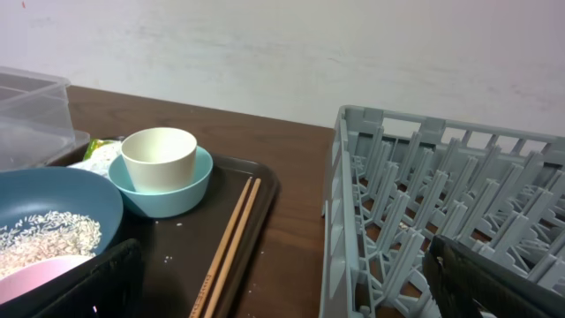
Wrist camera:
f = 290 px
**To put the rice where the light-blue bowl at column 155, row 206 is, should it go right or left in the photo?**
right

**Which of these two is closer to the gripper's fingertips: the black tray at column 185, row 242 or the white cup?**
the black tray

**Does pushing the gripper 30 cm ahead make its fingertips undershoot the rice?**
no

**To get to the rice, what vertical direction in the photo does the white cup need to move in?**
down

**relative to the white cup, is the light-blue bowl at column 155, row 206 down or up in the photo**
down

